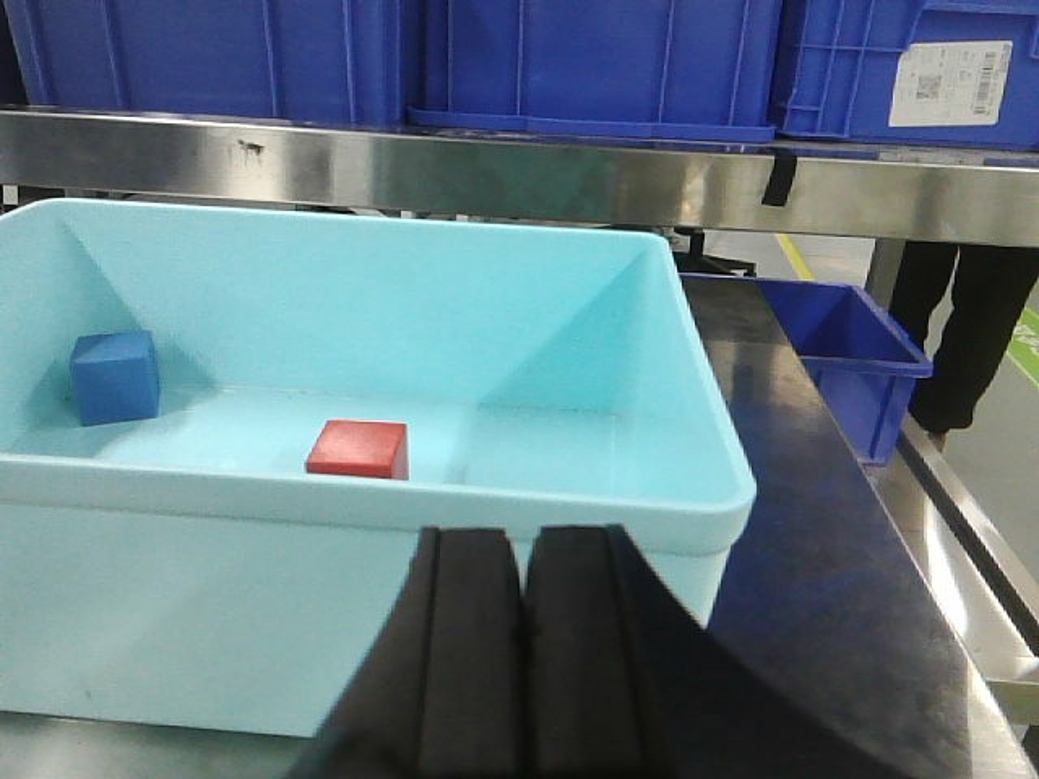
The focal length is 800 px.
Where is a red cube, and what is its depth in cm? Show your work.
Location: (359, 450)
Endpoints: (313, 445), (407, 451)
Apparent size = √((407 − 313)² + (451 − 445)²) = 94 px
True size ≈ 3.6 cm
Distance from the camera = focal length × true size ÷ apparent size = 800 × 3.6 ÷ 94 = 30.6 cm
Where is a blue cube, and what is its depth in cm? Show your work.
Location: (114, 378)
Endpoints: (109, 332), (119, 421)
Apparent size = √((119 − 109)² + (421 − 332)²) = 90 px
True size ≈ 4.6 cm
Distance from the camera = focal length × true size ÷ apparent size = 800 × 4.6 ÷ 90 = 40.9 cm
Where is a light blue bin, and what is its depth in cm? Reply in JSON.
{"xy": [698, 489], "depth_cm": 24.1}
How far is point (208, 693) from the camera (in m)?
0.238
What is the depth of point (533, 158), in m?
0.604
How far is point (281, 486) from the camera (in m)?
0.200
